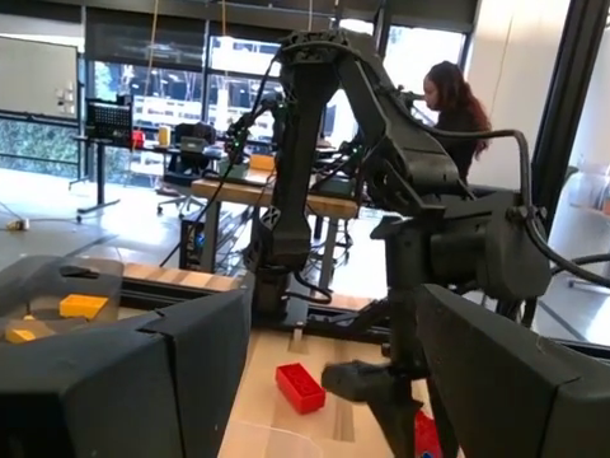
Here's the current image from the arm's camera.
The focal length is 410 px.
Question: If the photo were rotated a quarter turn clockwise, would the yellow block at (78, 305) end up nearer the top or bottom?
Answer: top

Question: Trimming one side off the image so that the yellow block at (78, 305) is cut out, which side goes, the left or right?
Answer: left

